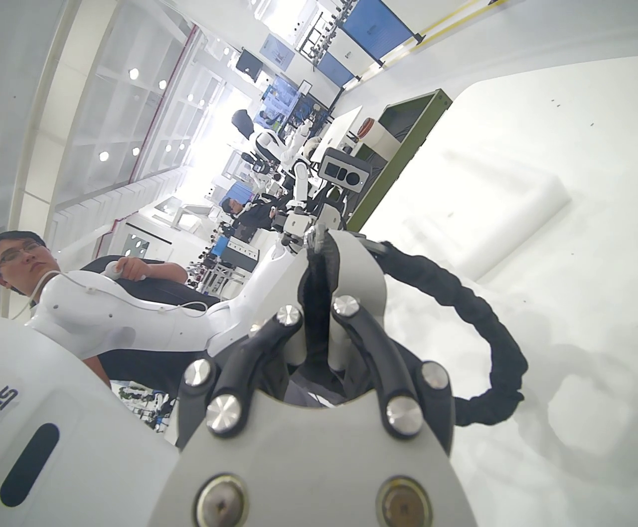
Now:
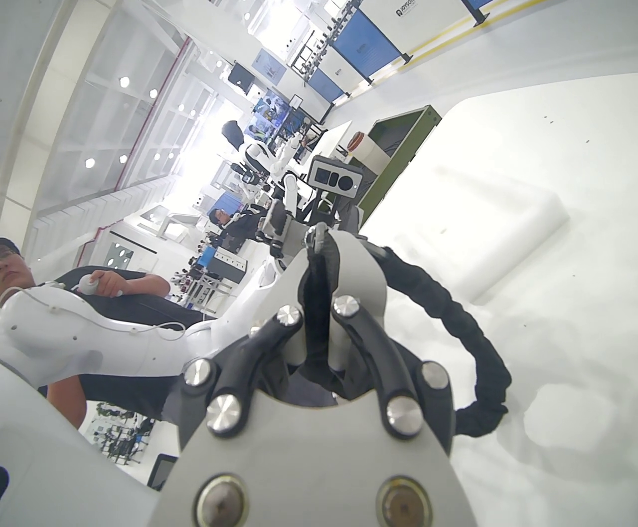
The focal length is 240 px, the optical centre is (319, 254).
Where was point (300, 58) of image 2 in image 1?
[308, 41]
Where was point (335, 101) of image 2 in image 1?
[345, 85]
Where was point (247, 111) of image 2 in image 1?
[256, 99]
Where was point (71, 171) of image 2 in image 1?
[86, 165]
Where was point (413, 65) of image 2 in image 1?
[426, 45]
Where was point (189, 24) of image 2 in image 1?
[196, 12]
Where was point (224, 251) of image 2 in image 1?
[237, 240]
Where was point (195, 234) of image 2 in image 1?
[208, 224]
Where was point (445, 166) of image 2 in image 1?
[454, 151]
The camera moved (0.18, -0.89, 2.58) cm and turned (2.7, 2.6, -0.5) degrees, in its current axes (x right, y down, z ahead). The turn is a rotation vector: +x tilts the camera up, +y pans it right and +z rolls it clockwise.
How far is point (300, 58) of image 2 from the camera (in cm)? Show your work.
Match in image 1: (308, 41)
Lens distortion: too large to triangulate
Depth by eye ≈ 443.1 cm
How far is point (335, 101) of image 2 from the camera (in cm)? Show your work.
Match in image 1: (345, 85)
Lens distortion: small
Corrected for the turn = (345, 85) rotated by (-2.7, -2.6, 0.5) degrees = (335, 102)
Parallax in y = 102 − 101 = 1 px, too small to triangulate
Depth by eye ≈ 490.5 cm
